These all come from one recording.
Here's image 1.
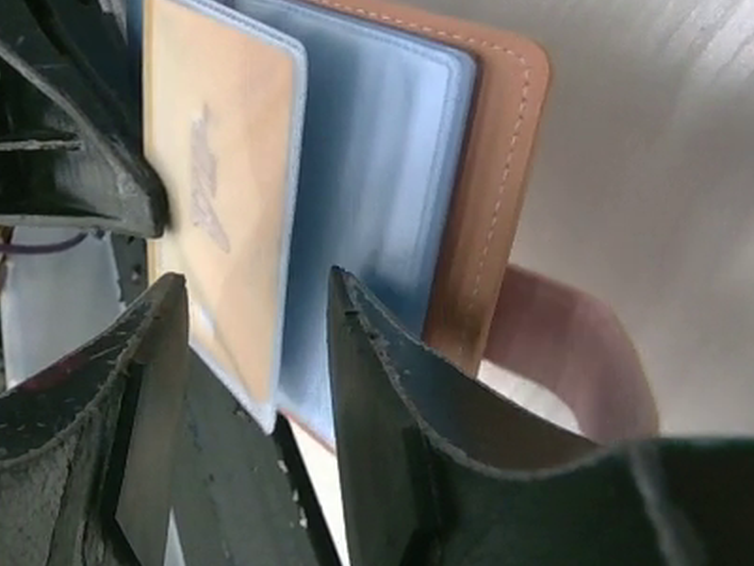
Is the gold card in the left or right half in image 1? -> Left.
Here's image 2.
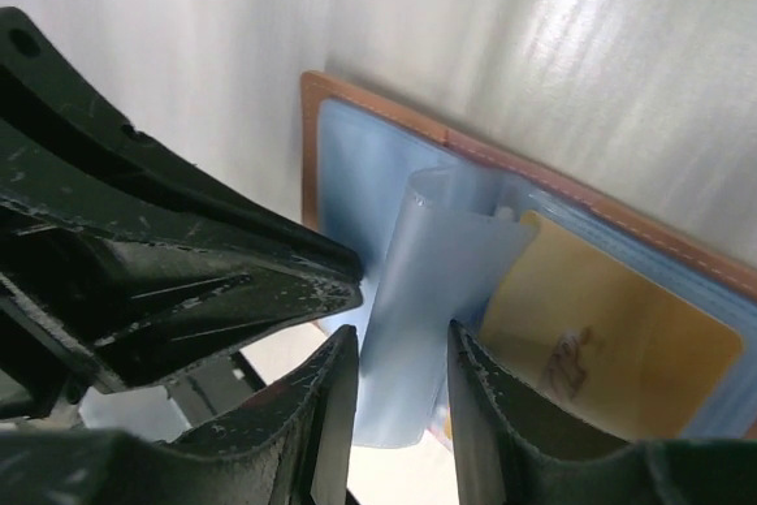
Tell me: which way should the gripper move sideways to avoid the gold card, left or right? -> Left.
